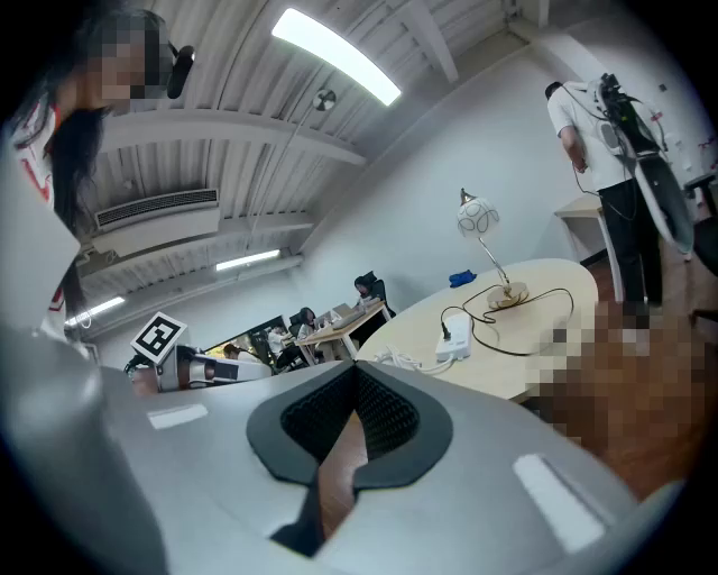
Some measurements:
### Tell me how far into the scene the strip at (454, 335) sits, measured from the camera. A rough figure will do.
about 0.4 metres

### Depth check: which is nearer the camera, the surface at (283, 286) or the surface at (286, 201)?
the surface at (286, 201)

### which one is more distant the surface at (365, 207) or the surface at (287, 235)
the surface at (287, 235)

